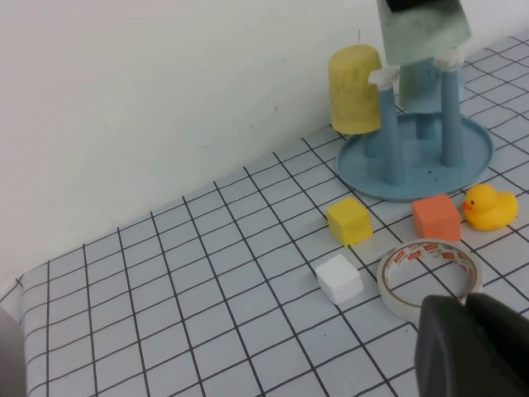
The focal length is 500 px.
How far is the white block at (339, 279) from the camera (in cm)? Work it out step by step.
Real size ≈ 4.1 cm
Edges: (328, 261), (350, 297)
Apparent size = √((350 - 328)² + (297 - 261)²) = 42 px
Depth = focal length × real size / apparent size = 500 × 4.1 / 42 = 48.8 cm
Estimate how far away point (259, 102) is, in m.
0.68
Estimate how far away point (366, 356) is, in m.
0.43
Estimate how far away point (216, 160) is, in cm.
69.6
